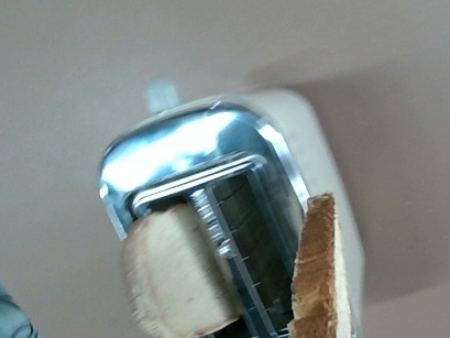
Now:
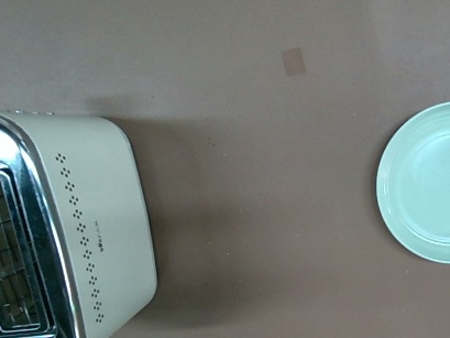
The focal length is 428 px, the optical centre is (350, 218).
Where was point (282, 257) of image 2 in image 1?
out of view
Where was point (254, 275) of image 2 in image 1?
out of view
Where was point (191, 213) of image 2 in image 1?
[384, 173]
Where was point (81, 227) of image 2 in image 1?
hidden
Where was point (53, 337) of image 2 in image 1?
hidden
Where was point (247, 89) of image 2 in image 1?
[429, 15]
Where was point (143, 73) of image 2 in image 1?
[307, 26]
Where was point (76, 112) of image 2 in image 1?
[242, 90]
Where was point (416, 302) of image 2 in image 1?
out of view
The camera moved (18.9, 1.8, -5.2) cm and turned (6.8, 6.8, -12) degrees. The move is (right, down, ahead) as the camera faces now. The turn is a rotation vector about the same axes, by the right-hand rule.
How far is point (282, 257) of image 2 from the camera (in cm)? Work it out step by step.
Same point in image 1: out of view, so can't triangulate
Estimated depth ≈ 56.1 cm
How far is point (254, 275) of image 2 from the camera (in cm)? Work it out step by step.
Same point in image 1: out of view, so can't triangulate
Estimated depth ≈ 56.7 cm
